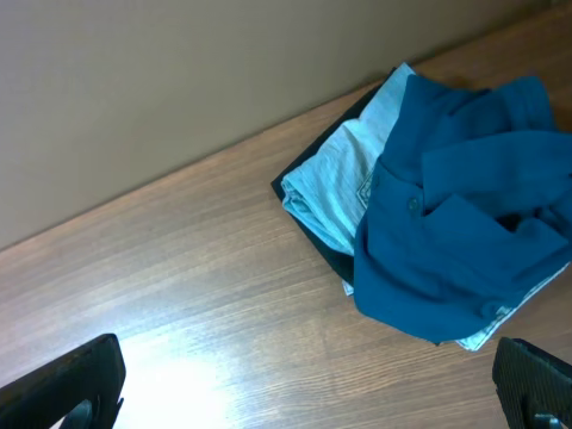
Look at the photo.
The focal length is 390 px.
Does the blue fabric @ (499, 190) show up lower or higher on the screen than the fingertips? higher
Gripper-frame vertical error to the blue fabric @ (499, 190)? down: 4.5 centimetres
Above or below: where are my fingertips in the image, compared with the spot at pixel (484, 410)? above
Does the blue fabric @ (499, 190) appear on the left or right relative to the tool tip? right
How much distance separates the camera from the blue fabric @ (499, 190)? 32.3 centimetres
